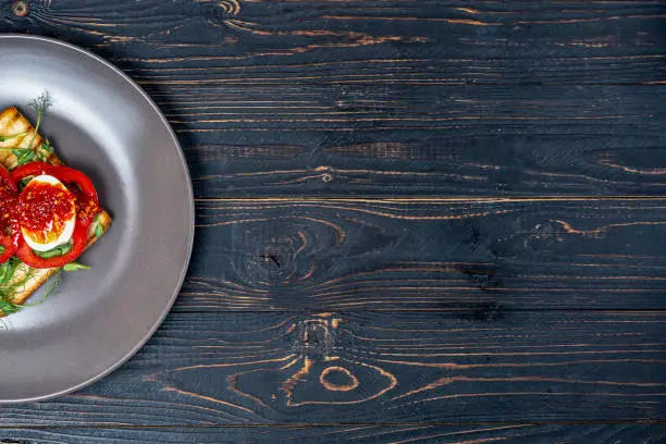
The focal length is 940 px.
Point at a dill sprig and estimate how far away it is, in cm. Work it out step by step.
Pixel: (39, 111)
Edge pixels: (28, 148), (45, 91)
Span in the image = sqrt((45 - 28)^2 + (148 - 91)^2) = 59 px
Real span: about 4.4 cm
Distance = focal length * real span / span in the image = 940 * 4.4 / 59 = 70.1 cm
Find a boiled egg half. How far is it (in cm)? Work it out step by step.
Pixel: (46, 213)
Edge pixels: (45, 174), (47, 250)
Span in the image = sqrt((47 - 45)^2 + (250 - 174)^2) = 76 px
Real span: about 5.4 cm
Distance = focal length * real span / span in the image = 940 * 5.4 / 76 = 66.8 cm
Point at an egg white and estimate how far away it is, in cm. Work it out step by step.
Pixel: (66, 223)
Edge pixels: (50, 175), (51, 248)
Span in the image = sqrt((51 - 50)^2 + (248 - 175)^2) = 73 px
Real span: about 5.2 cm
Distance = focal length * real span / span in the image = 940 * 5.2 / 73 = 67.0 cm
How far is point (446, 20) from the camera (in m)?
0.722
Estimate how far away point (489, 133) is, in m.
0.722
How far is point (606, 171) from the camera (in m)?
0.723
